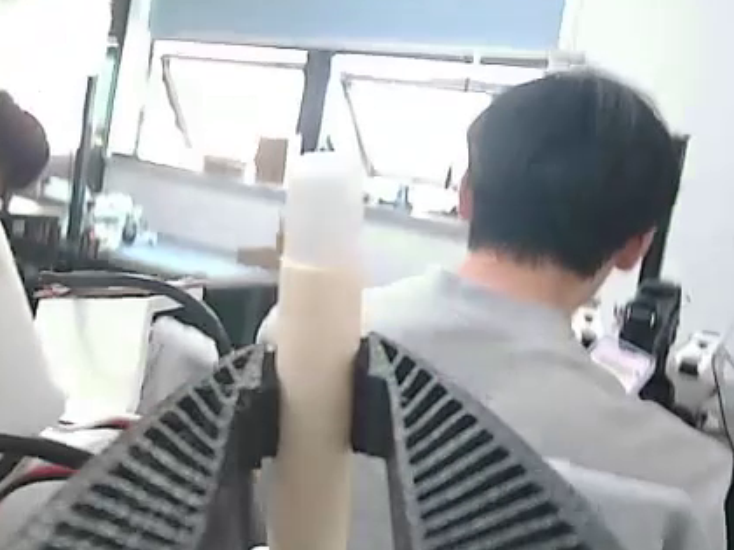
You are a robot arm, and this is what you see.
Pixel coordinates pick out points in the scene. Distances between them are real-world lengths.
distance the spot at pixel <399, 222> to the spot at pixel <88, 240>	3.0 feet.
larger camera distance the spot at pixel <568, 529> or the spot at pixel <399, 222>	The spot at pixel <399, 222>.
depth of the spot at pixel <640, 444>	2.0 feet.
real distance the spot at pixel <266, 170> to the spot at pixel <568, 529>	8.6 feet.
